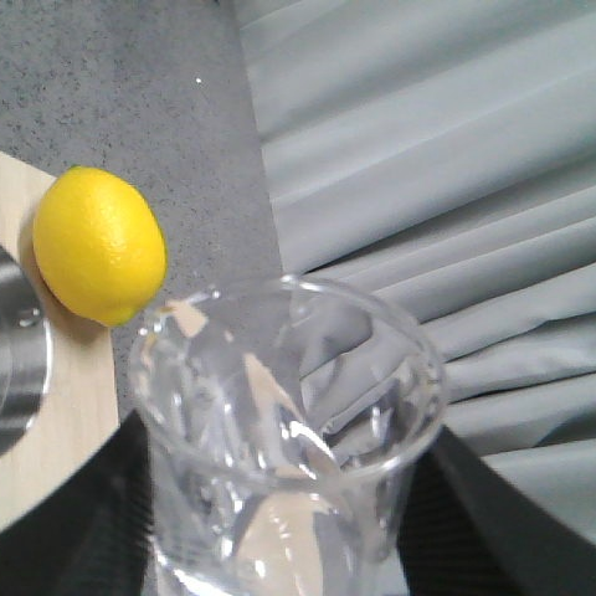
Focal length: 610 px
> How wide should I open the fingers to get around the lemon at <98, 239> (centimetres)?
7.5 centimetres wide.
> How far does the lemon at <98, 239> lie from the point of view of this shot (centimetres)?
I'd say 30.4 centimetres.
